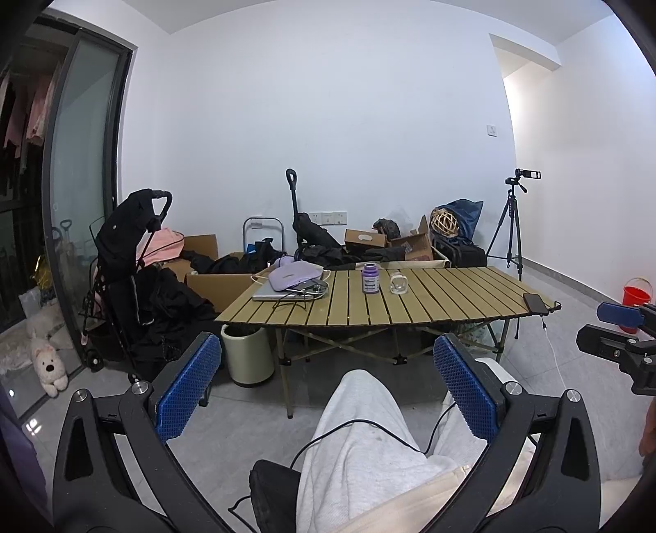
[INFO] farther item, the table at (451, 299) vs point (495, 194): point (495, 194)
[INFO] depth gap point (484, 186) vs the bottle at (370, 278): 665 millimetres
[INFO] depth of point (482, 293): 790 millimetres
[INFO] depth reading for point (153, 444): 42 millimetres
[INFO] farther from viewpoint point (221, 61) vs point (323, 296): point (221, 61)
